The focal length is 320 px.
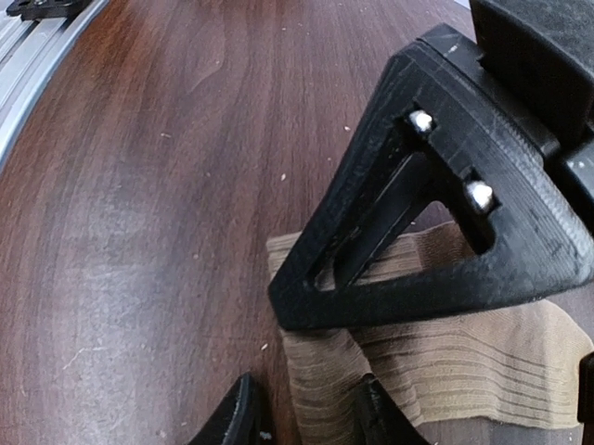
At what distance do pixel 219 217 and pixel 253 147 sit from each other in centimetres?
3.7

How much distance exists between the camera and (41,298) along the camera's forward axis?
0.277 feet

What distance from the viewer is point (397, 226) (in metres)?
0.103

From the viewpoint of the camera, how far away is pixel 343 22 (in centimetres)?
21.0

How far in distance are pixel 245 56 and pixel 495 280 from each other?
0.168 meters

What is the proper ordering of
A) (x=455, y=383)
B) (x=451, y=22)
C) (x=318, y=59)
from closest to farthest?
(x=455, y=383)
(x=318, y=59)
(x=451, y=22)

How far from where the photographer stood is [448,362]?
0.365ft

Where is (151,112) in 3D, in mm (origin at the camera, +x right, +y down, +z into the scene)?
(-70, -50, 129)

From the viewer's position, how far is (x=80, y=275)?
9.3cm

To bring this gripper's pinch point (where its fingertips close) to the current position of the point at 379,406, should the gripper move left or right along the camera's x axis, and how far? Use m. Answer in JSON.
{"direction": "right", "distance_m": 0.018}

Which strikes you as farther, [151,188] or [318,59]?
[318,59]

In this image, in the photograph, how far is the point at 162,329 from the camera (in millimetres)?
95

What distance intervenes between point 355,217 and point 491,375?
0.110 m

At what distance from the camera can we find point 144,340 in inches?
3.61

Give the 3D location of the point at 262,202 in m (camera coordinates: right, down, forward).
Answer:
(-0.016, -0.007, 0.126)

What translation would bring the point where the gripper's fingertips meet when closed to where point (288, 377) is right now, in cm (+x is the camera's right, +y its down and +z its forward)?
(-0.6, 0.0, 0.8)

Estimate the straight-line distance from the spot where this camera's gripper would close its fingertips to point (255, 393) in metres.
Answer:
0.017

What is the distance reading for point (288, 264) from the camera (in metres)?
0.090

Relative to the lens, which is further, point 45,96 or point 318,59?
point 318,59

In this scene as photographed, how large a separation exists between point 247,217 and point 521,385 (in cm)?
15.8

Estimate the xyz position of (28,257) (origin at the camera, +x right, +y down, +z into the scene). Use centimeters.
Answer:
(-10.4, 1.4, 8.8)

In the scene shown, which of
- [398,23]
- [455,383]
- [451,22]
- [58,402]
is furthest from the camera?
[451,22]

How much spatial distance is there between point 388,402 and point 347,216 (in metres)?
0.051

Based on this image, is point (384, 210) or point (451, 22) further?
point (451, 22)

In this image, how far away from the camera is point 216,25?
0.169m

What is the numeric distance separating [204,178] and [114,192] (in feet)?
0.124

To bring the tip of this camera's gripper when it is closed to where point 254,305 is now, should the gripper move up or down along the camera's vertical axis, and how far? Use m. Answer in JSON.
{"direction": "up", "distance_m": 0.025}
